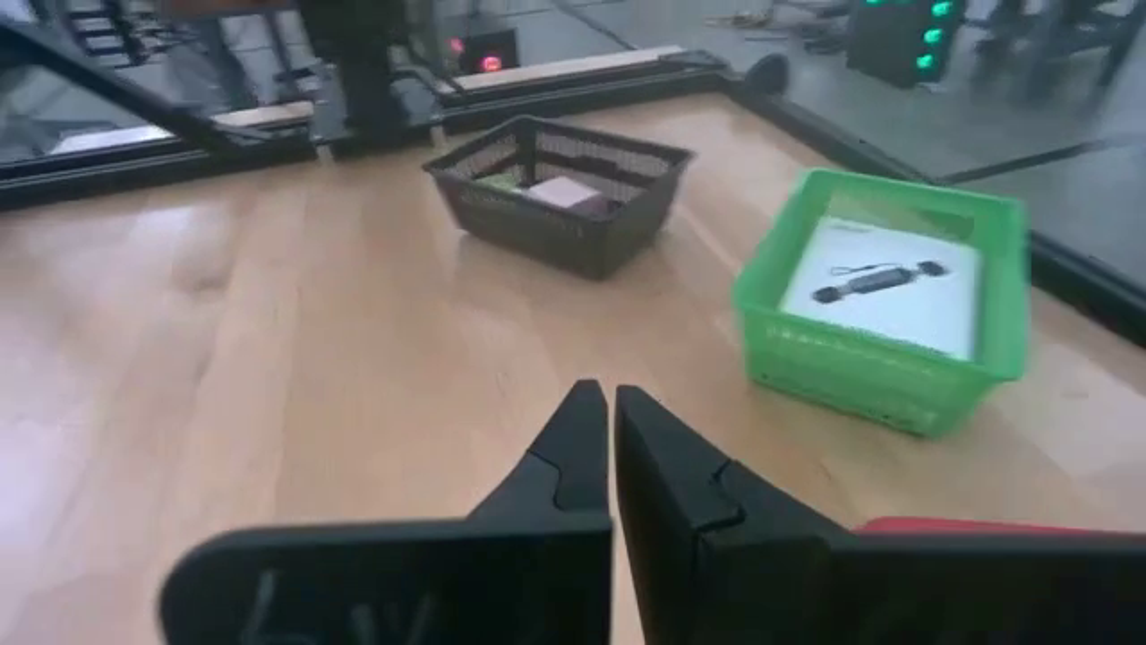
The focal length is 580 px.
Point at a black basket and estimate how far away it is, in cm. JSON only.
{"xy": [534, 149], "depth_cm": 46.9}
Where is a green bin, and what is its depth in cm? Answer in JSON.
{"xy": [885, 378], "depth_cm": 25.3}
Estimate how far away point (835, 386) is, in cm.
27.2
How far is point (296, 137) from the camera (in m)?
0.547
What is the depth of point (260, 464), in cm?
27.6
